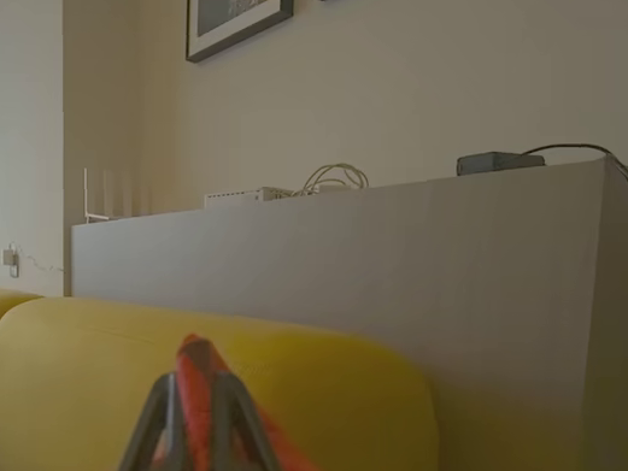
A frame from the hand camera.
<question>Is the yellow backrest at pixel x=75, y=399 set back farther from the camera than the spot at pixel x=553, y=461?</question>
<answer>Yes.</answer>
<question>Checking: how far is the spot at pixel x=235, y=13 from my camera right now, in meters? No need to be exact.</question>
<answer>It's roughly 1.51 m from the lens.</answer>
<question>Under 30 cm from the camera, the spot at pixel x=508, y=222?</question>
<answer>No.</answer>
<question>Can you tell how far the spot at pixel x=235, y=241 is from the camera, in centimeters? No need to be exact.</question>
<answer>It's about 112 cm away.</answer>
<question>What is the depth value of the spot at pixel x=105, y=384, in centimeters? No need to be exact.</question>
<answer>Around 85 cm.</answer>
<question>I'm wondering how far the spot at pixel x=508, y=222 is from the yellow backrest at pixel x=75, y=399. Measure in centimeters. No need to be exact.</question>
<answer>~70 cm</answer>
